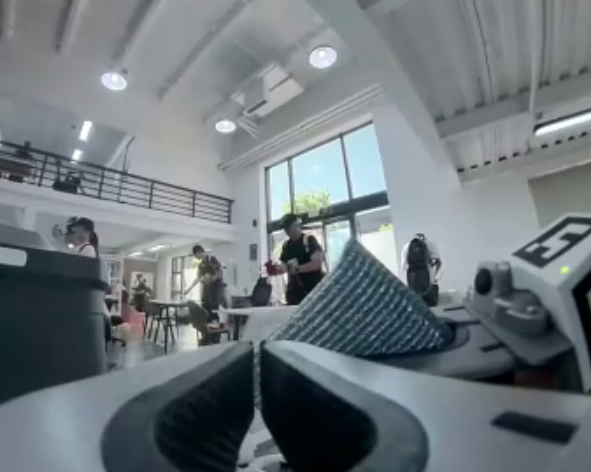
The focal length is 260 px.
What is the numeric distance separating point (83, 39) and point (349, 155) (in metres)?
6.244

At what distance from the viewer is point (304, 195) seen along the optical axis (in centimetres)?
638.5

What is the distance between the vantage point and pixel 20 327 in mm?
270

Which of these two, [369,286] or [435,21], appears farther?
[435,21]

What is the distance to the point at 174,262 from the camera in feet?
19.730

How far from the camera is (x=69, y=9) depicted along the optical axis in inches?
102.43

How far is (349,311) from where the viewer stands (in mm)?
149

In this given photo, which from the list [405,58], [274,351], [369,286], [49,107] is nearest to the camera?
[274,351]

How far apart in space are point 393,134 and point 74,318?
538.9 centimetres

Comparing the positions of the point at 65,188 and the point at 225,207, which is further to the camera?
the point at 225,207

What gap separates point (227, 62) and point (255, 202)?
3597mm

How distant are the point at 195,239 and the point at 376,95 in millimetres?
5497

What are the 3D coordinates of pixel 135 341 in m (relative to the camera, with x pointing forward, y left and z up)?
(3.772, 2.584, -1.832)

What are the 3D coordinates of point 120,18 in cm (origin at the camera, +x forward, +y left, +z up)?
(318.1, 310.1, 400.0)

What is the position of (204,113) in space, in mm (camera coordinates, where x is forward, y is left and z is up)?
(6099, 2325, 3212)

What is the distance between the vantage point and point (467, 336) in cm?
14.7

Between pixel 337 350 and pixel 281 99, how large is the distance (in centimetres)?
624.5

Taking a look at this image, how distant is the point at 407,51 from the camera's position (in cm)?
176.5

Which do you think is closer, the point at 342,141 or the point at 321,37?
the point at 321,37

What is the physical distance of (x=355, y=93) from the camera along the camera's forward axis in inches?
190.55

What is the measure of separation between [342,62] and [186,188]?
189.02 inches

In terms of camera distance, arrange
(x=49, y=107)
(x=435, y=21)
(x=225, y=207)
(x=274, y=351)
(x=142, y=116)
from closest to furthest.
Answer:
(x=274, y=351) → (x=435, y=21) → (x=49, y=107) → (x=142, y=116) → (x=225, y=207)

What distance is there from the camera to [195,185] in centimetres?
657.0
